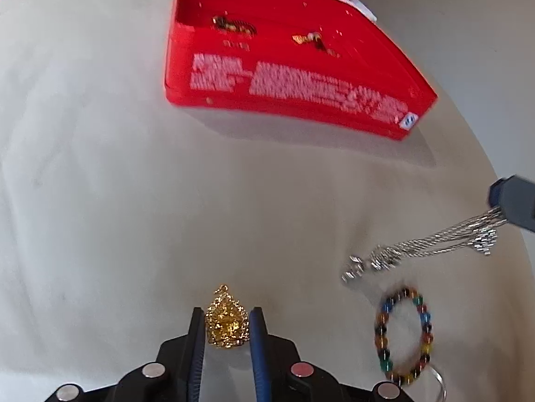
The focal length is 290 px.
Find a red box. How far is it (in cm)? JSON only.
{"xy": [369, 88], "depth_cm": 18.8}
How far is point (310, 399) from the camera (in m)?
0.066
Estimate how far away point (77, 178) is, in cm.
15.6
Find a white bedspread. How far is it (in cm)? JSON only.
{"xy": [47, 218], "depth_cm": 14.2}
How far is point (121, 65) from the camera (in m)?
0.207
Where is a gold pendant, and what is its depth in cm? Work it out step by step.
Pixel: (227, 329)
Edges: (223, 284), (228, 347)
Size in pixels = sqrt((228 - 223)^2 + (347 - 284)^2) = 63 px
Real size: about 2.9 cm
Distance = focal length * real size / size in pixels = 290 * 2.9 / 63 = 13.3 cm
